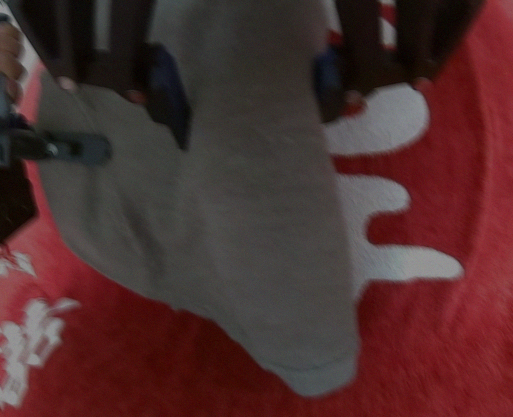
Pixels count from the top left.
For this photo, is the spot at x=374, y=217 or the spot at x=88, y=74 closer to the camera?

spot at x=88, y=74

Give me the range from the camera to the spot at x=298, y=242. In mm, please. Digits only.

101

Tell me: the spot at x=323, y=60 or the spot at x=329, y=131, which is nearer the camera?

spot at x=323, y=60

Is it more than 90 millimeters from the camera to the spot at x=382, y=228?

Yes

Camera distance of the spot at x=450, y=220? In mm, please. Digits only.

121

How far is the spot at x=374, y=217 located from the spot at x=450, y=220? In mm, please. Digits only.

57

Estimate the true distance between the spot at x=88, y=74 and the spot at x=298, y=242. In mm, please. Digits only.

107

